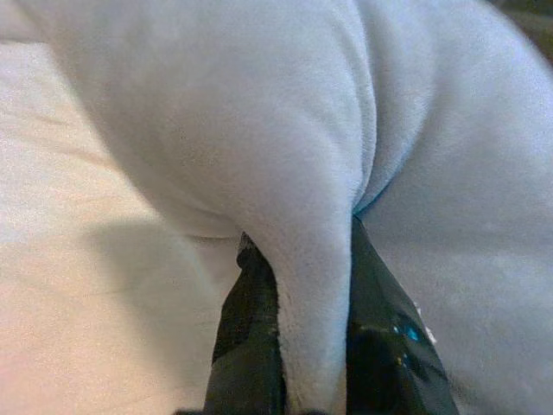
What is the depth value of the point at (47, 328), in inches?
It's 10.7 inches away.

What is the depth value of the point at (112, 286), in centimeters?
Roughly 31.4 centimeters.

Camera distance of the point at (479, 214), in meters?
About 0.097 meters.

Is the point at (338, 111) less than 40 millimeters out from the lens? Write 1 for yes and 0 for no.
0

